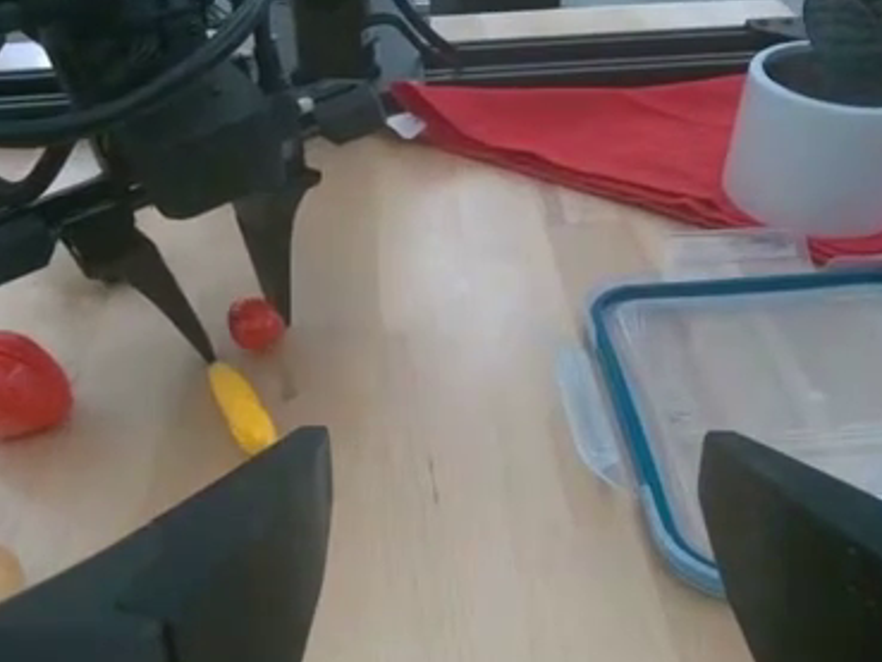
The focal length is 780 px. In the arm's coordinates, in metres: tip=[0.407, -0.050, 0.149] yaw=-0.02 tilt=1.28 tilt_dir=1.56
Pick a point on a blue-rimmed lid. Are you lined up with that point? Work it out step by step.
Blue-rimmed lid: pixel (825, 362)
Where the gripper would land if lowered vertically: below the picture
Error right in the picture: about 0.159 m
Error up in the picture: about 0.199 m
Picture right, in the arm's axes = (cos(yaw), sin(yaw)) = (cos(-0.02), sin(-0.02)) = (1.000, -0.020)
Picture up, in the arm's axes = (-sin(yaw), cos(yaw)) = (0.020, 1.000)
Move = error right * picture right + error up * picture up = 0.159 * (1.000, -0.020) + 0.199 * (0.020, 1.000) = (0.163, 0.196) m
Target = tip + move = (0.407, -0.050) + (0.163, 0.196) = (0.570, 0.146) m
Distance to move = sqrt(0.163^2 + 0.196^2) = 0.255 m
Lined up (within 0.02 m)? 0.255 >= 0.02, so no
